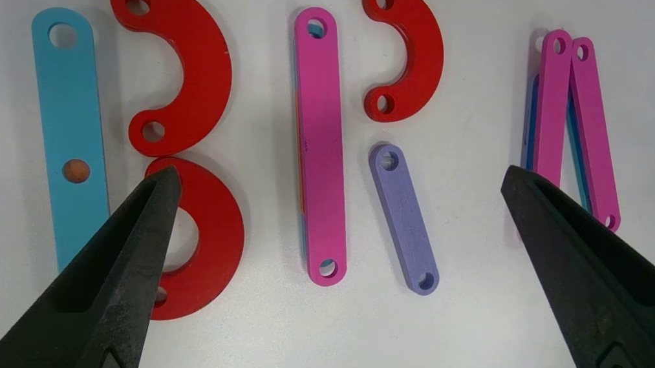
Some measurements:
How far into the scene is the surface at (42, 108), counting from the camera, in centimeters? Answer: In camera coordinates, the surface at (42, 108) has a depth of 15.1 cm.
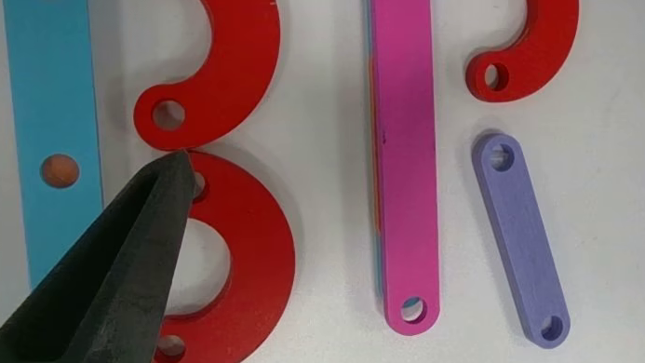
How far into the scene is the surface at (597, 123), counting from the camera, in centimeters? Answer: In camera coordinates, the surface at (597, 123) has a depth of 23.0 cm.
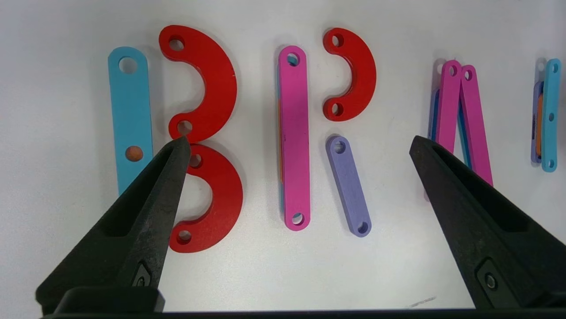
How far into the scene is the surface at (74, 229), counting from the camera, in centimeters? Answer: In camera coordinates, the surface at (74, 229) has a depth of 16.9 cm.
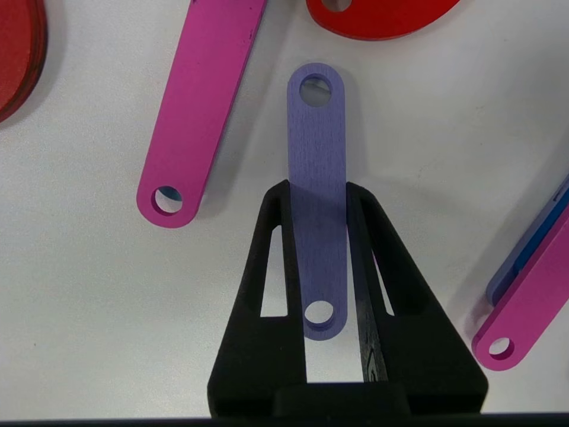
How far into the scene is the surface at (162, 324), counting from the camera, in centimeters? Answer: In camera coordinates, the surface at (162, 324) has a depth of 14.5 cm.
